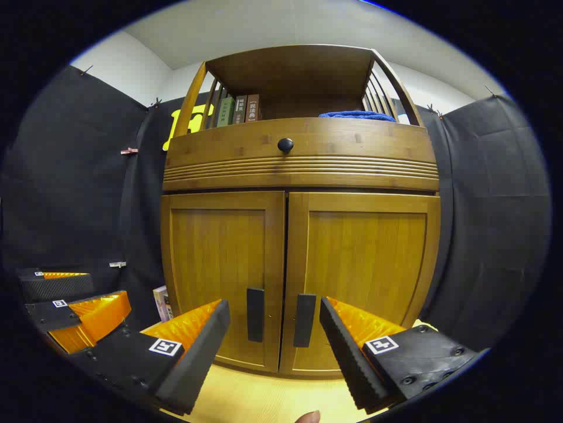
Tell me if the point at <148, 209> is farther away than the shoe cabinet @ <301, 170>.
Yes.
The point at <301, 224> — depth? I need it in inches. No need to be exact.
12 inches.
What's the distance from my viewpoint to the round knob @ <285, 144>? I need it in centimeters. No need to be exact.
29 centimeters.
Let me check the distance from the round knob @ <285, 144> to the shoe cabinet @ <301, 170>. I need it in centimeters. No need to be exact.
5 centimeters.
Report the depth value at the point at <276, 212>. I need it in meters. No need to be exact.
0.31 meters.
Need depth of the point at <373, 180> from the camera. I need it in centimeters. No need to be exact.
28 centimeters.
